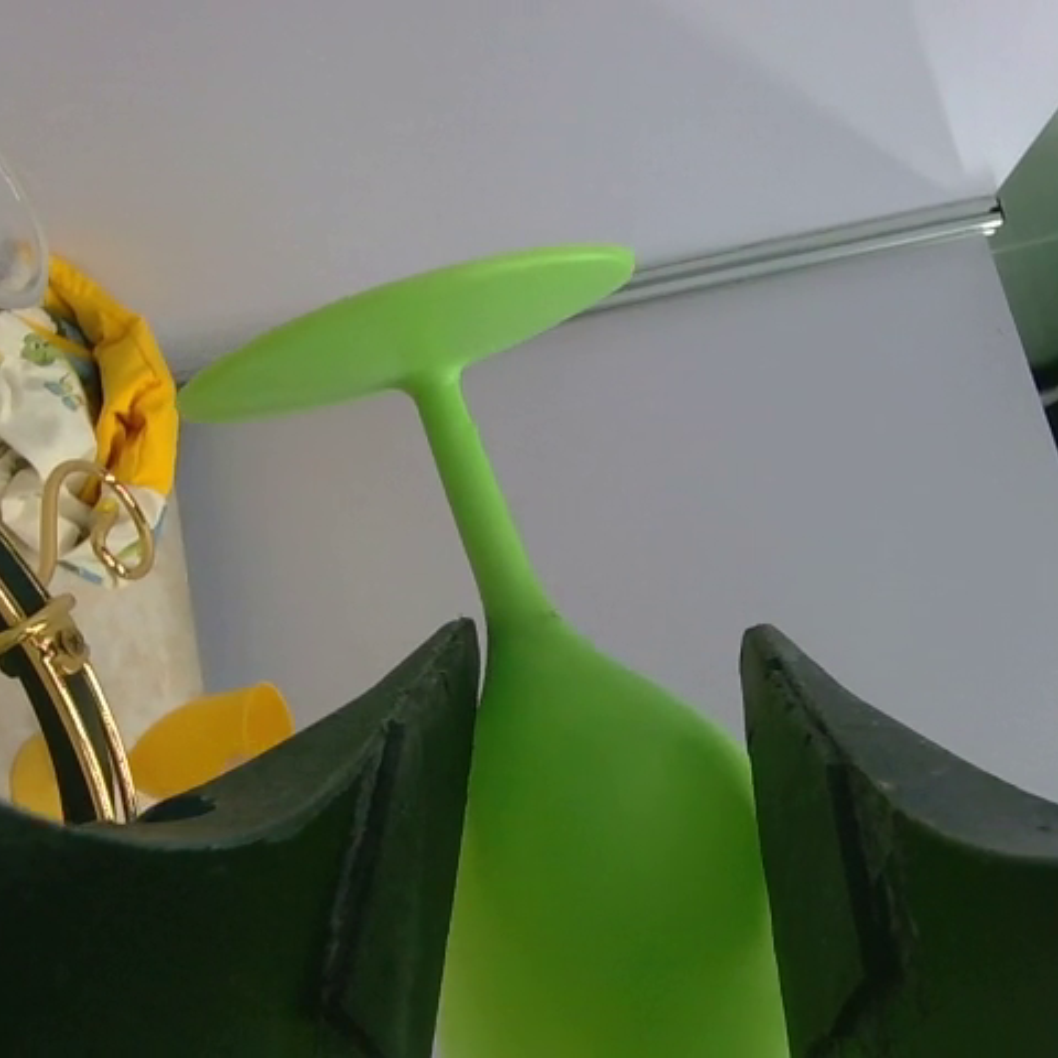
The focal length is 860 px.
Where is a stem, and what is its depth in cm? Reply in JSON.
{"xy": [503, 574], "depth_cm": 13.8}
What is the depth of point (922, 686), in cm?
90.4
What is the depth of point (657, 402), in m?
0.959
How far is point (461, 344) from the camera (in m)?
0.135
